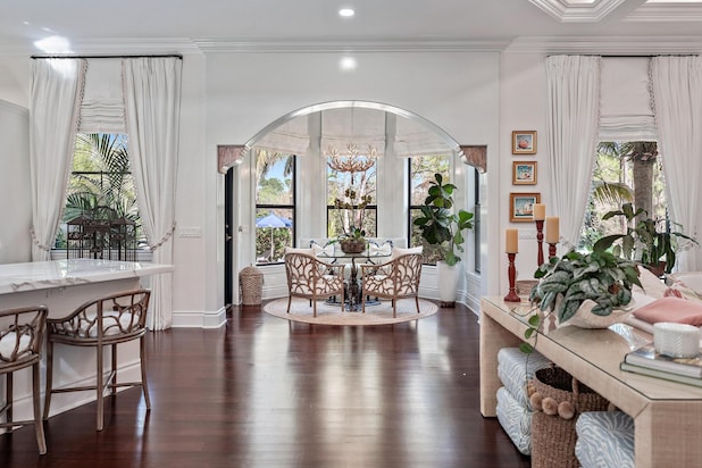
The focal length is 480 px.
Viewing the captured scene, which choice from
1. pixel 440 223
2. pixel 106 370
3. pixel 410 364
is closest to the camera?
pixel 106 370

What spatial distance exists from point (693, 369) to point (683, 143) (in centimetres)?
509

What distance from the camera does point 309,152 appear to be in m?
8.61

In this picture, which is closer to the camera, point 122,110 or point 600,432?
point 600,432

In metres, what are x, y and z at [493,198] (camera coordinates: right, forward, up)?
(1.67, 5.67, 0.42)

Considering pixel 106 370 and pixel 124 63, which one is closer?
pixel 106 370

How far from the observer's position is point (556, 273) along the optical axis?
2152mm

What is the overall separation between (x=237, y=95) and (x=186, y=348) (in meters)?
2.91

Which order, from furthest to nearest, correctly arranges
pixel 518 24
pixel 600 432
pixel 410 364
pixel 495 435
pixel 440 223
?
pixel 440 223
pixel 518 24
pixel 410 364
pixel 495 435
pixel 600 432

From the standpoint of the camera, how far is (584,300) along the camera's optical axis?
6.68 feet

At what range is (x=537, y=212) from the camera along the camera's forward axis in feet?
9.47

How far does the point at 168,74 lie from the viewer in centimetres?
558

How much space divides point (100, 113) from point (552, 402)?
18.5ft

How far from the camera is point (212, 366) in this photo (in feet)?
13.8

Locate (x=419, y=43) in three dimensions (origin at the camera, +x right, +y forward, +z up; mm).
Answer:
(790, 5542, 2186)

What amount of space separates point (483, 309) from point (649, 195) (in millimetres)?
4396

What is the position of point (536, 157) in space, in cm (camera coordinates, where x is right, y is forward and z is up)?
(217, 566, 90)

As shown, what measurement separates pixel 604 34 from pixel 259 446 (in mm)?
5525

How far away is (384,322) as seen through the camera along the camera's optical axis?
5.96 m

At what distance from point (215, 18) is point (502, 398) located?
446 centimetres

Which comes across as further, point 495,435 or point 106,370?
point 106,370

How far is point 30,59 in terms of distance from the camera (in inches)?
222

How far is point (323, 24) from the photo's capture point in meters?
5.08
